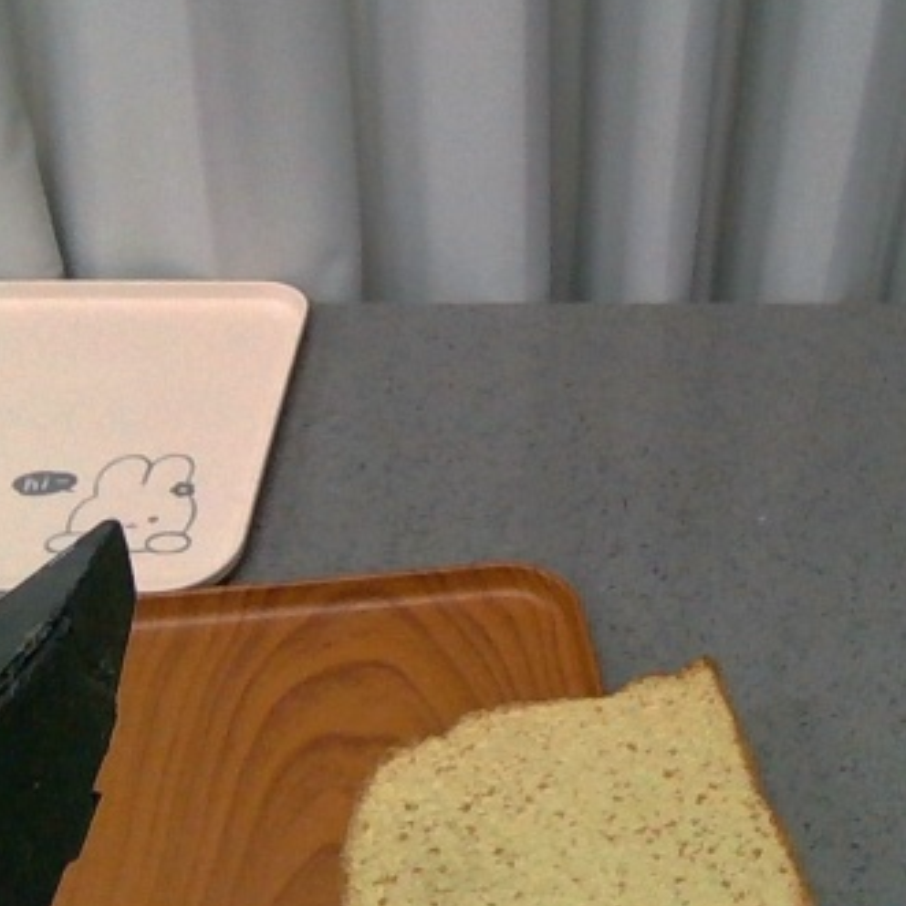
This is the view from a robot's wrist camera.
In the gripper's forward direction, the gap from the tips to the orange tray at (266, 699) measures 22cm.
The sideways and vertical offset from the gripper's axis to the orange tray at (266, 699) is 9cm to the left and 28cm down.
